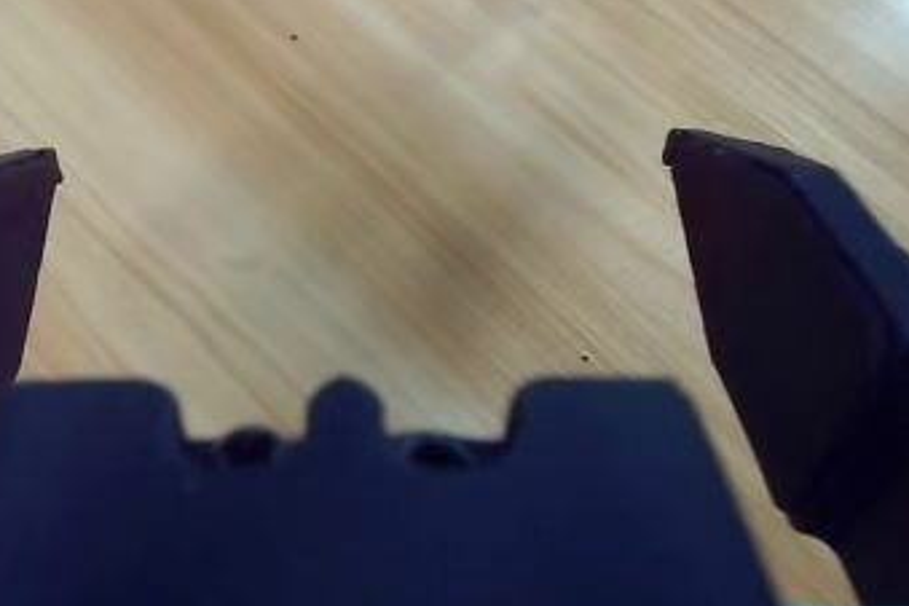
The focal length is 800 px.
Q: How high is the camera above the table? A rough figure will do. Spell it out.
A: Two hundred eighty-one millimetres
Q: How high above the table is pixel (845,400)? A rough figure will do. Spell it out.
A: One hundred ninety-nine millimetres
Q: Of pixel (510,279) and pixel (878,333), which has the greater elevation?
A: Pixel (878,333)
